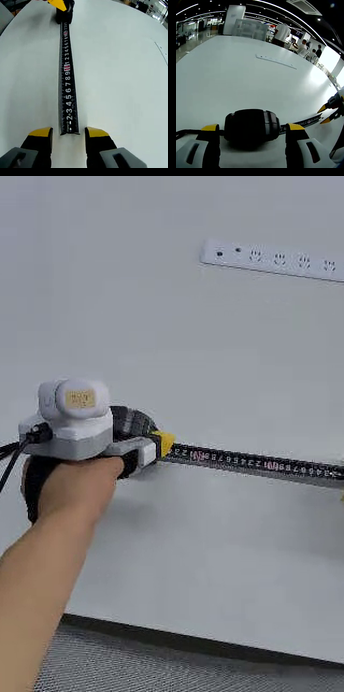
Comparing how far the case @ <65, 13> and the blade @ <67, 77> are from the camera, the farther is the case.
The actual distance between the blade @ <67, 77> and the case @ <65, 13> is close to 18.0 centimeters.
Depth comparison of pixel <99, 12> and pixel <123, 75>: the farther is pixel <99, 12>.
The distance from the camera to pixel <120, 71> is 17.6 centimeters.
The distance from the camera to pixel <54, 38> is 18.8 centimeters.
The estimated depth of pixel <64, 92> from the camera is 13.0 centimeters.
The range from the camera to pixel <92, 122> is 13.2 centimeters.
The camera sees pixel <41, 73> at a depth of 15.0 centimeters.
